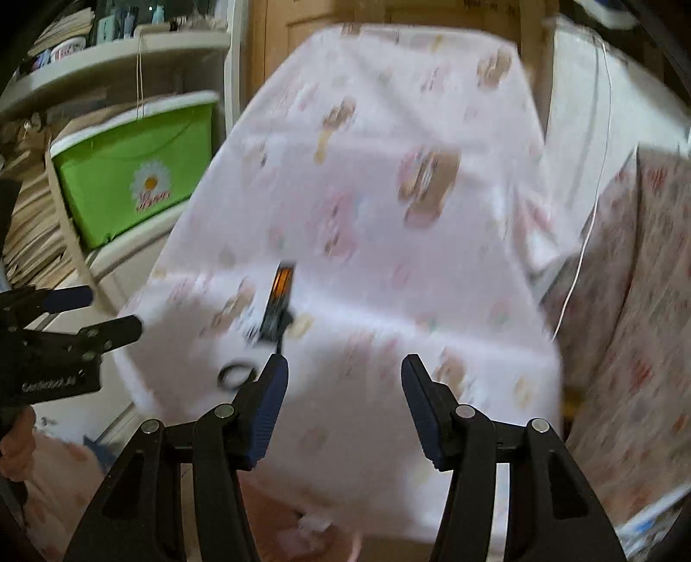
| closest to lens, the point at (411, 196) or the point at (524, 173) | the point at (411, 196) |
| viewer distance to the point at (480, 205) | 20.8 centimetres |
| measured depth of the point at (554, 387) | 22.8 centimetres |
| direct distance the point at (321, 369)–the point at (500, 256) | 20.6 centimetres |
